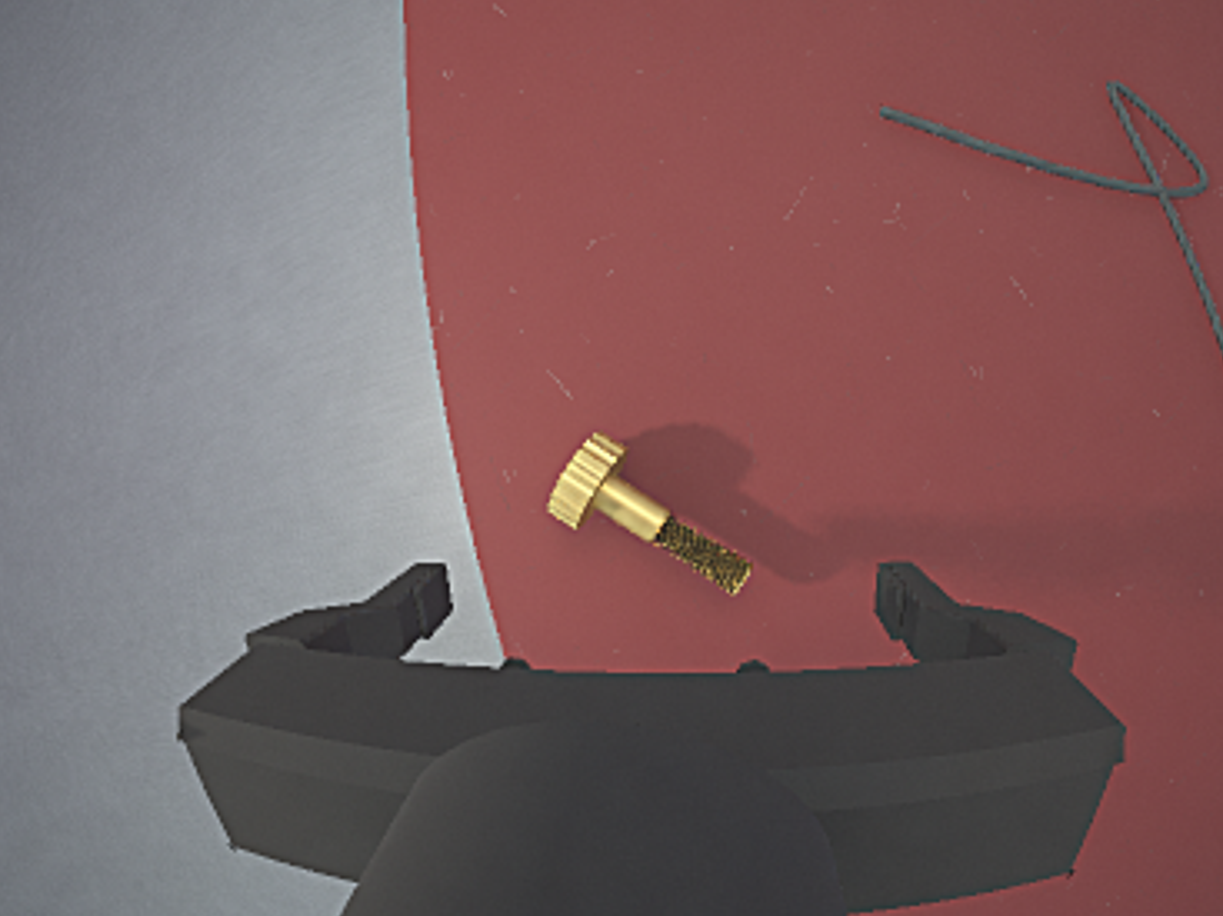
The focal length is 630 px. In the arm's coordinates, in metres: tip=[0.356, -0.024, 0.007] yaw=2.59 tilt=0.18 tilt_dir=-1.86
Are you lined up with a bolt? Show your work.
Bolt: pixel (638, 511)
Where the gripper would land: (679, 547)
Error right in the picture ≈ -0.010 m
Error up in the picture ≈ 0.014 m
Picture right, in the arm's axes = (cos(yaw), sin(yaw)) = (cos(2.59), sin(2.59)) = (-0.852, 0.524)
Picture up, in the arm's axes = (-sin(yaw), cos(yaw)) = (-0.524, -0.852)
Move = error right × picture right + error up × picture up = -0.010 × (-0.852, 0.524) + 0.014 × (-0.524, -0.852) = (0.001, -0.017) m
New position = tip + move = (0.356, -0.024) + (0.001, -0.017) = (0.357, -0.041) m
Distance to move = √(0.001² + (-0.017)²) = 0.017 m
Lined up (within 0.02 m)? 0.017 < 0.02, so yes
